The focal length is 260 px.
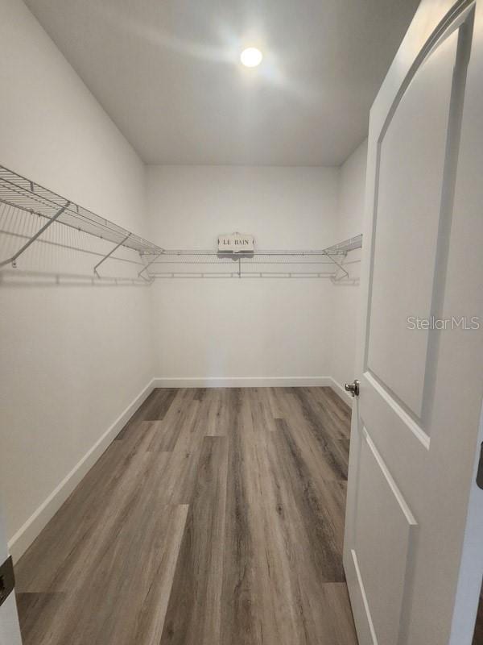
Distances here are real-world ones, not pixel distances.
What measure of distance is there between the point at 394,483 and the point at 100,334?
199 centimetres

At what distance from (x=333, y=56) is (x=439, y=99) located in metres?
1.49

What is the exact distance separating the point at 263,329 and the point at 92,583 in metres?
2.48

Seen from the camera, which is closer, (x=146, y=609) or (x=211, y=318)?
(x=146, y=609)

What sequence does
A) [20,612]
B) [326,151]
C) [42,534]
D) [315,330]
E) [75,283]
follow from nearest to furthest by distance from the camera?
[20,612] → [42,534] → [75,283] → [326,151] → [315,330]

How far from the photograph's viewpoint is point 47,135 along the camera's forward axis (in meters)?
1.42

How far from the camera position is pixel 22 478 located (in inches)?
49.6

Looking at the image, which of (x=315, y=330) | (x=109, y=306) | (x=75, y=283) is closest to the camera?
(x=75, y=283)

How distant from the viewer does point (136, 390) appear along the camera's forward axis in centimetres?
271

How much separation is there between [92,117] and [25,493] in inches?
93.0

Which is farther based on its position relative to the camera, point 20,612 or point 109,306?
point 109,306

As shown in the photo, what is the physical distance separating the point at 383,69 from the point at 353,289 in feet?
5.26

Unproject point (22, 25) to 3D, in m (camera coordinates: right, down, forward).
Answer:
(-1.05, -1.42, 1.25)

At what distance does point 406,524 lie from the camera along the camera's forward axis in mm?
616

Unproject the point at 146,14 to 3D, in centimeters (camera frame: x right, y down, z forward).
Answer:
(-48, -153, 130)

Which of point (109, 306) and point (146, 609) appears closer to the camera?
point (146, 609)

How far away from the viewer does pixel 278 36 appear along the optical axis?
4.60 ft

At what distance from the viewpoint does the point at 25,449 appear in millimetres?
1281

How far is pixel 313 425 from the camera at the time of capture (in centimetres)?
240

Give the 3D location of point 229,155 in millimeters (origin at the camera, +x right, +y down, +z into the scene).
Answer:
(-119, -1701, 2654)

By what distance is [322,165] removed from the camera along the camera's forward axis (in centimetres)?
291

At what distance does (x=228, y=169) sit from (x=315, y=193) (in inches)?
40.5

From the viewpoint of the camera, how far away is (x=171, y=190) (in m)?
2.94
